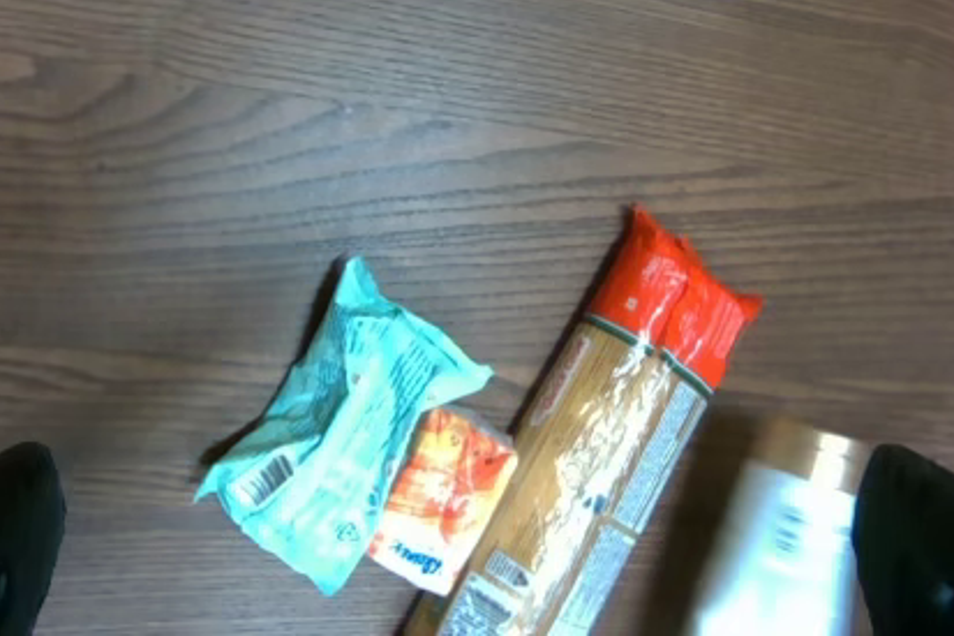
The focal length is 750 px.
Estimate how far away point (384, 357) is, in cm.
33.1
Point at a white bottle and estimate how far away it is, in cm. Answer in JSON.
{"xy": [774, 590], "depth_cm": 36.7}
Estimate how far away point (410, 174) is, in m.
0.37
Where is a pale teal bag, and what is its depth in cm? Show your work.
Pixel: (301, 477)
Opposite edges: (259, 544), (418, 319)
Apparent span = √((418 - 259)² + (544 - 319)²) = 276 px
Physical span ≈ 12.0 cm
Depth = focal length · physical span / apparent span = 750 · 12.0 / 276 = 32.6 cm
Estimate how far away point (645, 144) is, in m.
0.41
